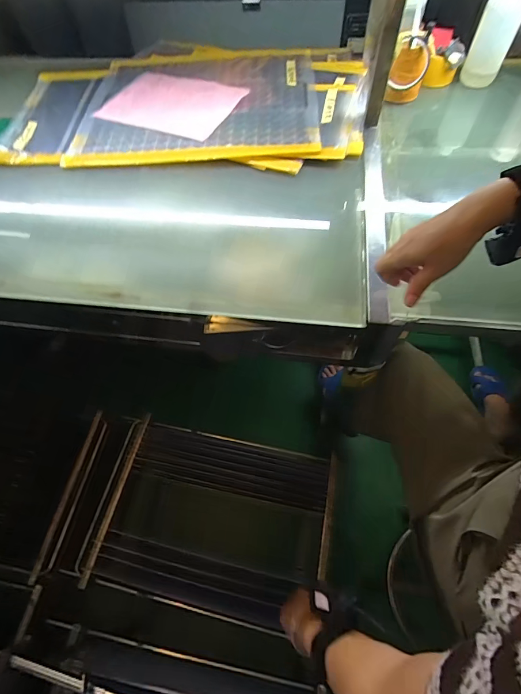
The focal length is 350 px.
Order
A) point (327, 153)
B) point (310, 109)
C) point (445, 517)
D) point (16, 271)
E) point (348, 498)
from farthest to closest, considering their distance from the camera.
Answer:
point (348, 498), point (310, 109), point (327, 153), point (16, 271), point (445, 517)

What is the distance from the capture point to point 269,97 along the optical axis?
2.382 feet

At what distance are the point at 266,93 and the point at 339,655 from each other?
0.953 meters

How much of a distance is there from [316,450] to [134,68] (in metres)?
1.127

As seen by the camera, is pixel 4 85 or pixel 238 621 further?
pixel 4 85

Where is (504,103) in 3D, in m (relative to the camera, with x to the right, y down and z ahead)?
(0.607, -0.608, 0.848)

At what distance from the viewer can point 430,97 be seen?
2.596 feet

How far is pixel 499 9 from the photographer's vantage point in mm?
706

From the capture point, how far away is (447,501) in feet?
1.523

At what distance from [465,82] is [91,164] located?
884 millimetres

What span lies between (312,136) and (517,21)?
0.524 m

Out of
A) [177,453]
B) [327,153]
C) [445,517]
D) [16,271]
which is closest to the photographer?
[445,517]

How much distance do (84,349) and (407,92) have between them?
100.5 cm

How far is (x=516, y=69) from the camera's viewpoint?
0.803 m

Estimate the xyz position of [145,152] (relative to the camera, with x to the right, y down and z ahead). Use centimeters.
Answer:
(-22.8, -38.8, 67.6)

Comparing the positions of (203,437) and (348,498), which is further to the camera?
(348,498)

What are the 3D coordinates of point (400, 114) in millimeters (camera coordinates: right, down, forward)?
(317, -526, 769)

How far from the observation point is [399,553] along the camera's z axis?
3.011 feet

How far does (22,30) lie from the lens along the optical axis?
89.6 centimetres

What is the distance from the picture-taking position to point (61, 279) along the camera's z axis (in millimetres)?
549

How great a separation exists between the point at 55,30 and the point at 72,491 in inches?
47.41

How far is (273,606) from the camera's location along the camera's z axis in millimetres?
706

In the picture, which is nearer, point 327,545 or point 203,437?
point 327,545
